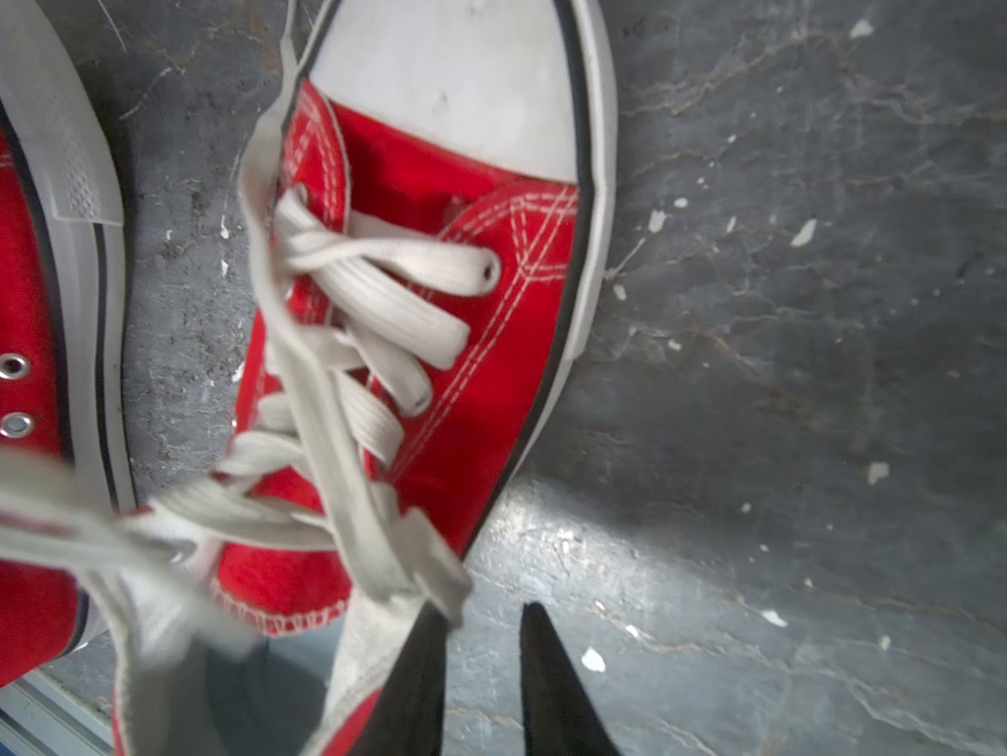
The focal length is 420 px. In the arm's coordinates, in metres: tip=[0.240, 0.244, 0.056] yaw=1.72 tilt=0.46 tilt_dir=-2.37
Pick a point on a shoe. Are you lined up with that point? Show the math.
Shoe: pixel (14, 198)
Where the gripper would land: (533, 527)
Error right in the picture ≈ -0.172 m
Error up in the picture ≈ 0.102 m
Picture right, in the arm's axes = (cos(yaw), sin(yaw)) = (cos(1.72), sin(1.72)) = (-0.149, 0.989)
Picture up, in the arm's axes = (-sin(yaw), cos(yaw)) = (-0.989, -0.149)
Move = error right * picture right + error up * picture up = -0.172 * (-0.149, 0.989) + 0.102 * (-0.989, -0.149) = (-0.075, -0.185) m
New position = tip + move = (0.240, 0.244) + (-0.075, -0.185) = (0.165, 0.059) m
Distance to move = sqrt((-0.075)^2 + (-0.185)^2) = 0.200 m
Lined up (within 0.02 m)? 0.200 >= 0.02, so no
